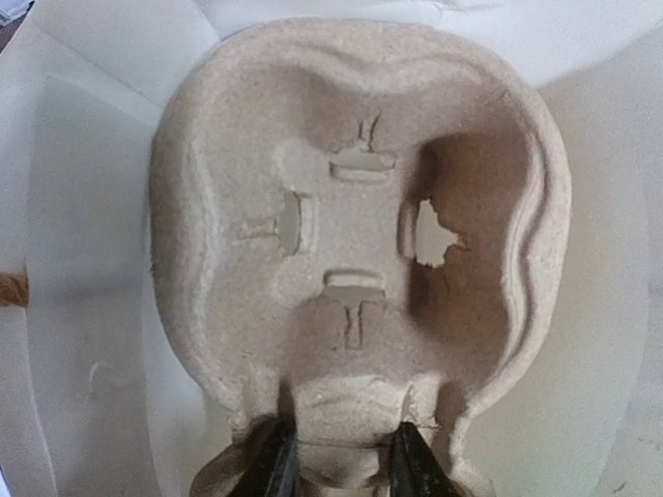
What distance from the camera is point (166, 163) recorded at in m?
0.070

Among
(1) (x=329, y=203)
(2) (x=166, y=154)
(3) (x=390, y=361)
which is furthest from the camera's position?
(1) (x=329, y=203)

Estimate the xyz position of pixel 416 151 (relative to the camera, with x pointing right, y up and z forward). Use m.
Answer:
(0.024, 0.034, 0.106)

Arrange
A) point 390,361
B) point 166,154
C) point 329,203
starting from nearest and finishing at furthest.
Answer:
point 166,154
point 390,361
point 329,203

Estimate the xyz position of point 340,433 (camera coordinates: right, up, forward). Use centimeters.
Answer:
(0.0, -4.5, 8.3)

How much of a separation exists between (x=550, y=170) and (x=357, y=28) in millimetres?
56

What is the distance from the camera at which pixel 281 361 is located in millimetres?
92

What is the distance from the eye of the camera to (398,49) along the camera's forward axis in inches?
2.68

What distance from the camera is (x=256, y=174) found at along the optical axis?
0.093 metres

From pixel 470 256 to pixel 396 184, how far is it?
3.6 centimetres

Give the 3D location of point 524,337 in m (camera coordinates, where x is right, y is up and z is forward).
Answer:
(0.048, -0.020, 0.081)

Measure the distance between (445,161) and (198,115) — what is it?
0.073m

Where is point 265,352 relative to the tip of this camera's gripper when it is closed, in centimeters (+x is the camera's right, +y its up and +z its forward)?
(-2.2, 2.7, 0.1)

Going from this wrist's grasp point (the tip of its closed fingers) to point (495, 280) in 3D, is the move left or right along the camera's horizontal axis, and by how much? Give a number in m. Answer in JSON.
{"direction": "right", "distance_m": 0.040}

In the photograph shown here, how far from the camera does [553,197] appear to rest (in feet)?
0.242

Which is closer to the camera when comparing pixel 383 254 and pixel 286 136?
pixel 286 136

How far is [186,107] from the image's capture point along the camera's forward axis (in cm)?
6.8

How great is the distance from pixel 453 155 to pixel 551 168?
33mm

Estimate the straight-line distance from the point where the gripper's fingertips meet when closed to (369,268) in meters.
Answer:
0.055

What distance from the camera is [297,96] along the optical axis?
0.081 m

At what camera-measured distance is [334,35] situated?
6.7cm

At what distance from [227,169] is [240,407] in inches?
2.42

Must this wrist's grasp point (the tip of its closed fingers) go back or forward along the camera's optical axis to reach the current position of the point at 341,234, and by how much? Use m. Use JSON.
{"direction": "forward", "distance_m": 0.022}

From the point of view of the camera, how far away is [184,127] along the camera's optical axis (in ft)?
0.225

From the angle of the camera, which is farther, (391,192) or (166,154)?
(391,192)

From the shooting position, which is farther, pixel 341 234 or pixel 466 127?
pixel 341 234
